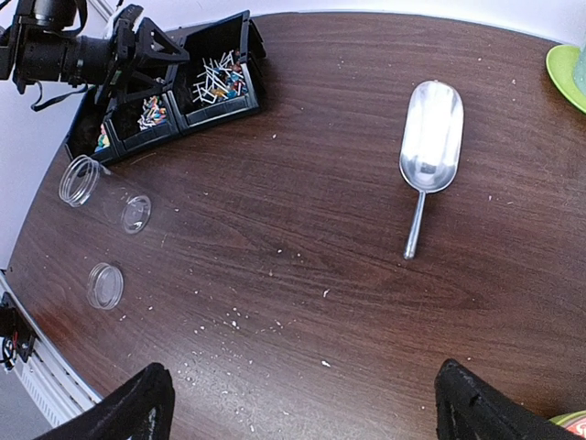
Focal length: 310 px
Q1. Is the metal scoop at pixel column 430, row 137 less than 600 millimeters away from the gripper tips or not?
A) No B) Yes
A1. B)

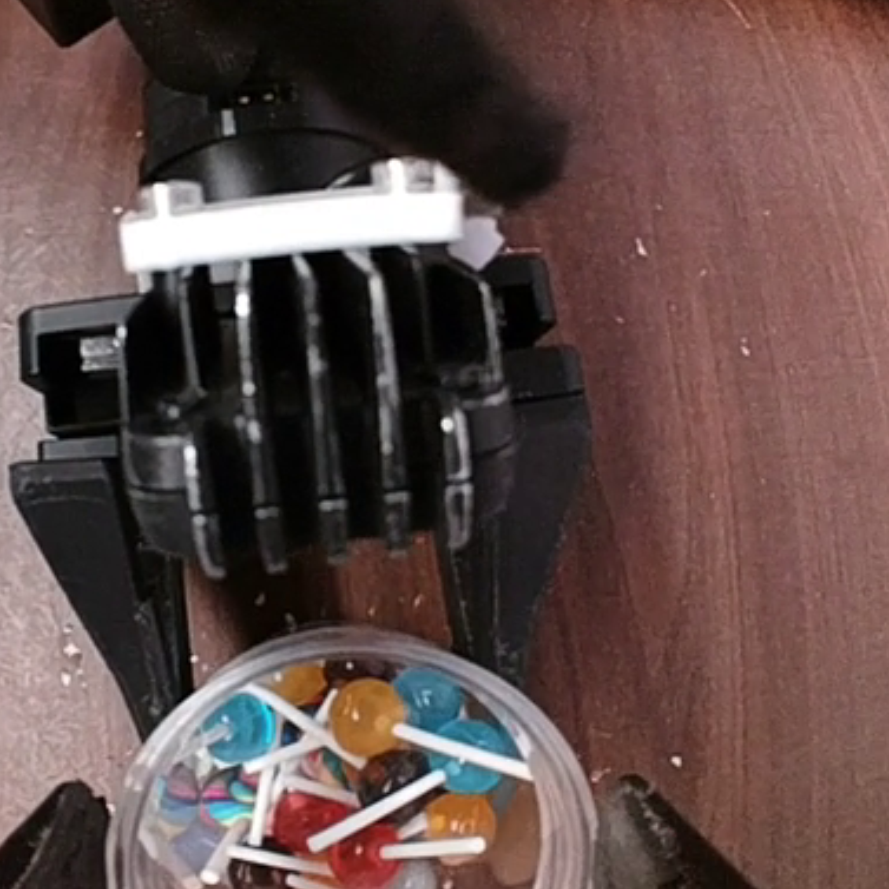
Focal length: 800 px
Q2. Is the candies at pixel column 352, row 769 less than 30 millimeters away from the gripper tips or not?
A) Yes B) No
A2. B)

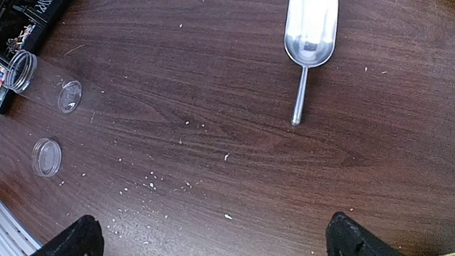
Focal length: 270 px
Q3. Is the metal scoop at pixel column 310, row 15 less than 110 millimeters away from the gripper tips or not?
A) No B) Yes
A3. A)

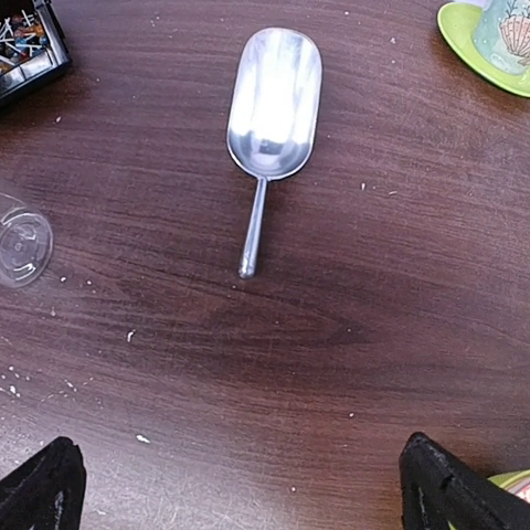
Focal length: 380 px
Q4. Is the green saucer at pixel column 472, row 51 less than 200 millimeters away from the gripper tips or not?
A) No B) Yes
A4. A)

